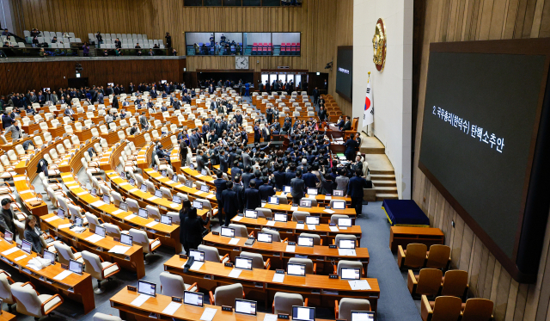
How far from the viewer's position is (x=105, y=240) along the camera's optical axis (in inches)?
304

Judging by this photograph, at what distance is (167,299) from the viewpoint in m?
5.73

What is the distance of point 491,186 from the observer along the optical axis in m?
5.59

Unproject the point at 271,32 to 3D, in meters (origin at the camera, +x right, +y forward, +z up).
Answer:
(-0.31, 30.33, 10.37)

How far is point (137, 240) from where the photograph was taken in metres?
7.82

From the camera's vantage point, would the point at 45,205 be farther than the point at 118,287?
Yes

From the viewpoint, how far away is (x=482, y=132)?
592 centimetres

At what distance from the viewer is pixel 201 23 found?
30.0 m

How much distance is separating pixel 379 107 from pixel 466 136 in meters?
7.79

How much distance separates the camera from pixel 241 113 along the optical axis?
23469 mm

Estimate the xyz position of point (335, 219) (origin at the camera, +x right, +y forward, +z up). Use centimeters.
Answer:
(136, 838, -131)

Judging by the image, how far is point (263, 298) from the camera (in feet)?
21.8

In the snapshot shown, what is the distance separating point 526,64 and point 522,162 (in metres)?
1.24

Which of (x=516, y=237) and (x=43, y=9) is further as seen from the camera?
(x=43, y=9)

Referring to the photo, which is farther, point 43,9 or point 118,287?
point 43,9

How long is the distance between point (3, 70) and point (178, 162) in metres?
13.4

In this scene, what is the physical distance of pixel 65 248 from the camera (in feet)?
22.5

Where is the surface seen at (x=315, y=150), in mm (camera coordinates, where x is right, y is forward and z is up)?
(1484, 13617, 375)

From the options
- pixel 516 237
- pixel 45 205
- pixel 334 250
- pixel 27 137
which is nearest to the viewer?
pixel 516 237

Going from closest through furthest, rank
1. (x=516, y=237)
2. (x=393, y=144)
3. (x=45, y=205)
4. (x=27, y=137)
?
(x=516, y=237) < (x=45, y=205) < (x=393, y=144) < (x=27, y=137)

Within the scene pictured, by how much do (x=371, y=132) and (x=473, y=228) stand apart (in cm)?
973

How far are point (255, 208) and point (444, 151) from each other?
4.52 m

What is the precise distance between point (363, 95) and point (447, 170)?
407 inches
